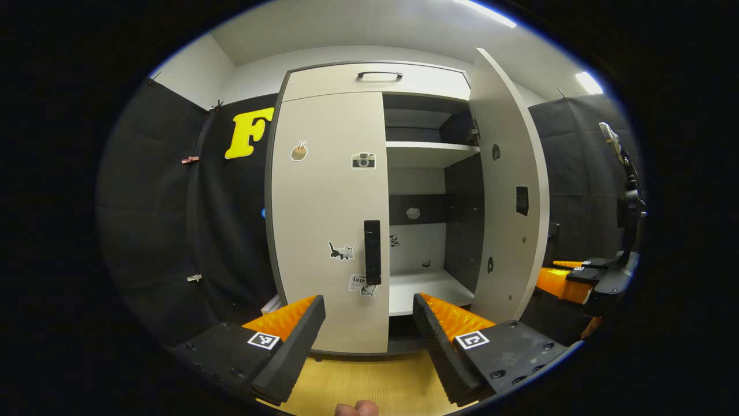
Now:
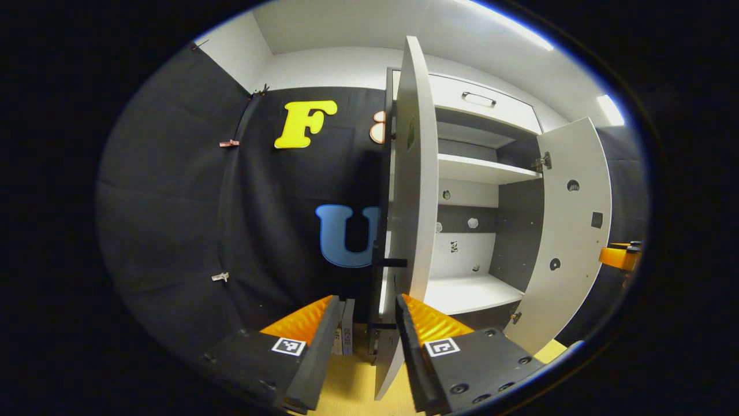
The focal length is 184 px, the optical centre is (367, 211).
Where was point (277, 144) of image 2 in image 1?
[227, 155]
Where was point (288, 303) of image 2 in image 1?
[253, 299]
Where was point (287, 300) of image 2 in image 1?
[251, 297]
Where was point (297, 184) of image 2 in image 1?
[244, 190]
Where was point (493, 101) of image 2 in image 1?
[398, 75]
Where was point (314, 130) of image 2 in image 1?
[256, 138]
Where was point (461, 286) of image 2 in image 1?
[400, 284]
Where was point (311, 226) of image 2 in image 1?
[259, 228]
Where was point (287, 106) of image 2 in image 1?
[235, 119]
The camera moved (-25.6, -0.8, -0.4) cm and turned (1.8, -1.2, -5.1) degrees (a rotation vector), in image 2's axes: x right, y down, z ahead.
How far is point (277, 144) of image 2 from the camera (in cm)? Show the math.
Match in image 1: (227, 155)
Lens distortion: too large to triangulate
Depth ≈ 74.9 cm
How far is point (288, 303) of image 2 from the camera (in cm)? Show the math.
Match in image 1: (253, 299)
Lens distortion: too large to triangulate
Depth ≈ 74.9 cm
